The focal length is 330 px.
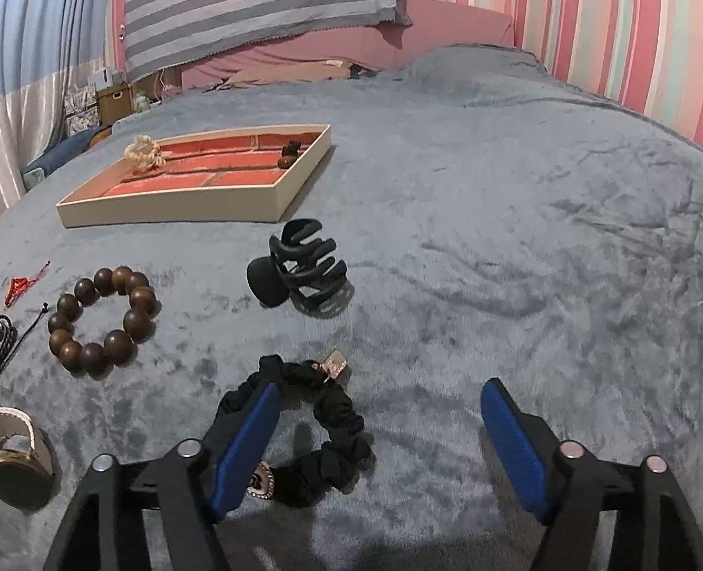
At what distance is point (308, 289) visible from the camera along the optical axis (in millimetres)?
198

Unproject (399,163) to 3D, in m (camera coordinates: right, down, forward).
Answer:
(0.057, -0.151, 0.378)

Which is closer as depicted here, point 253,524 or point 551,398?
point 253,524

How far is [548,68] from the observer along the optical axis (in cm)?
114.1

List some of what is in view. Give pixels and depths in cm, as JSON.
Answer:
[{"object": "black scrunchie", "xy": [325, 429], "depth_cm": 13.5}]

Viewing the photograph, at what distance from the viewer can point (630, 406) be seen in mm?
124

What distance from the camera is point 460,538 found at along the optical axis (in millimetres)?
94

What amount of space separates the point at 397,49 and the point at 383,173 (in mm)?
1643

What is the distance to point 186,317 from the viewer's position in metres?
0.187

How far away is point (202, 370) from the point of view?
158 millimetres

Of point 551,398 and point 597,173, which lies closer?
point 551,398

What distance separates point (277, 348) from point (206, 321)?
5.4cm

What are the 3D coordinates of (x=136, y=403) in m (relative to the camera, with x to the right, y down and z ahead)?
(-0.118, 0.061, 0.140)

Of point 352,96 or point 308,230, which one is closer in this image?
point 308,230

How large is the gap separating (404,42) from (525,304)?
1.861 m

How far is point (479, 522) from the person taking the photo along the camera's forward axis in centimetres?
9.8

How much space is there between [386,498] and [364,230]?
0.615 ft

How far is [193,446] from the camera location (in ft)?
0.230
